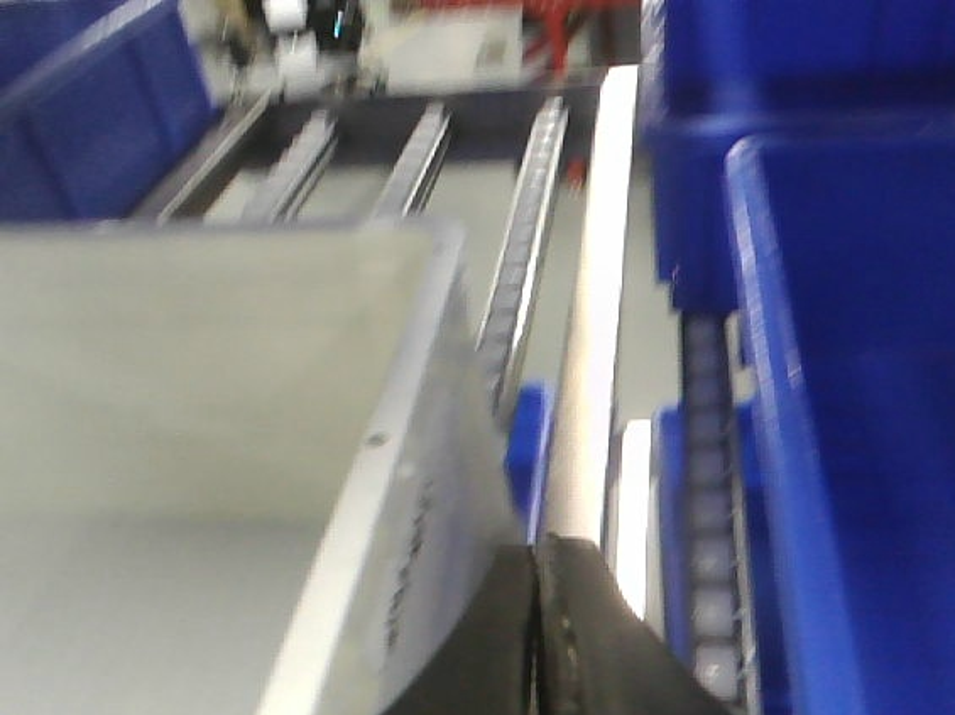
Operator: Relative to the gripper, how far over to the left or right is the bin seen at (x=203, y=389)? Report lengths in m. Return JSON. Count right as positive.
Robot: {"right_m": -0.180}
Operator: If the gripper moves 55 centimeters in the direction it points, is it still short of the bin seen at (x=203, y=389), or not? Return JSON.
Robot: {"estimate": false}
